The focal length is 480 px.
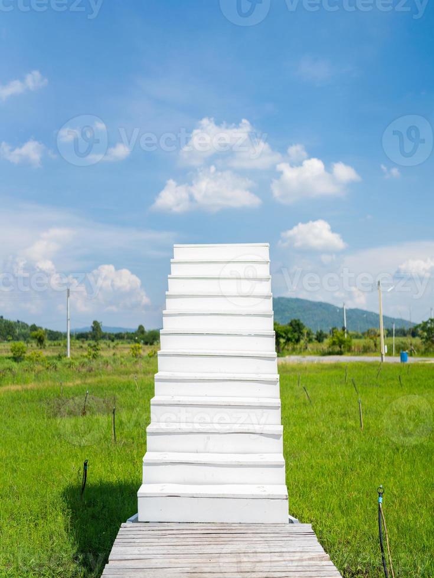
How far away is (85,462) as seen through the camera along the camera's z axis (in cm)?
586

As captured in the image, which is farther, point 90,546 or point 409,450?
point 409,450

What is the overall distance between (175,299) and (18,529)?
344 centimetres

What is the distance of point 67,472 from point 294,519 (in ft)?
15.3

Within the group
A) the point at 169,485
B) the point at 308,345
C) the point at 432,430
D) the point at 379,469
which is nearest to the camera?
the point at 169,485

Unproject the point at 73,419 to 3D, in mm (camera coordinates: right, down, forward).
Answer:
(-3180, 2898, 10672)

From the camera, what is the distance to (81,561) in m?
4.98

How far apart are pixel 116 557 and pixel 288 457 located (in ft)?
17.6

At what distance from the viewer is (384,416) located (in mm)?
11055

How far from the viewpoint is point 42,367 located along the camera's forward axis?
2198cm

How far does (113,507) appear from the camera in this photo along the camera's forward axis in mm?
6098

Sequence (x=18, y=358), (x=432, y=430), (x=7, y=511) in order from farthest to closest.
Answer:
(x=18, y=358), (x=432, y=430), (x=7, y=511)

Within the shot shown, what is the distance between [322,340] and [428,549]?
51660 mm

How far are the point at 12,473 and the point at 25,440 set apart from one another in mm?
2042

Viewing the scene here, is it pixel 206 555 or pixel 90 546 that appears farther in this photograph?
pixel 90 546

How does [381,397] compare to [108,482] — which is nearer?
[108,482]

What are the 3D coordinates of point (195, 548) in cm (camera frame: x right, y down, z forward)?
(-15, 174, 324)

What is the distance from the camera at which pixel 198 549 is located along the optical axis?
126 inches

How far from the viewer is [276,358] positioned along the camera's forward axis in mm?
4188

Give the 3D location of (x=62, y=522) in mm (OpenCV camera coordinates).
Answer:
(-1820, 2758, 5688)

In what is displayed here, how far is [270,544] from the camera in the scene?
3.27 m

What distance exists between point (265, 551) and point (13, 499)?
15.3ft

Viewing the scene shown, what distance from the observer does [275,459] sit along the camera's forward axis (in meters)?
3.88
